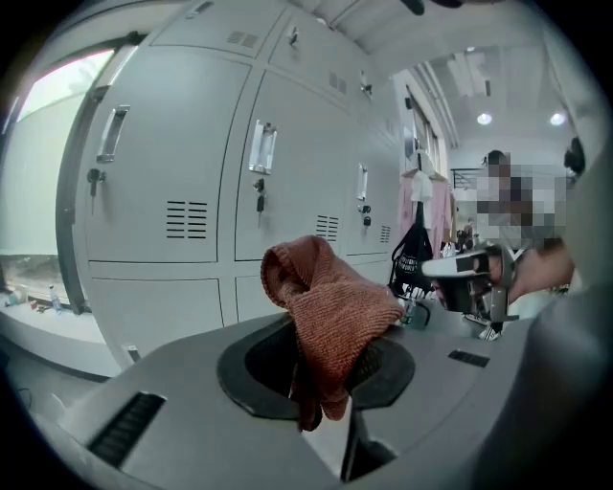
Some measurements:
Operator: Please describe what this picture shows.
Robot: A wide-angle view from a gripper shows a reddish-brown cloth in front of a row of pale grey lockers, with a window on the left and a hand, hanging items and a blurred person on the right.
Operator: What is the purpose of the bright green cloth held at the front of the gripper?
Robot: The cloth is reddish-brown, not green.
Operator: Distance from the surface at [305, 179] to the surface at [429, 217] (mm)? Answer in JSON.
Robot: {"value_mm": 1290}
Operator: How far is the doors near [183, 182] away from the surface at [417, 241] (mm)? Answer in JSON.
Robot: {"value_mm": 1391}
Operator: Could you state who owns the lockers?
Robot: The owner of the lockers cannot be determined from this photo.
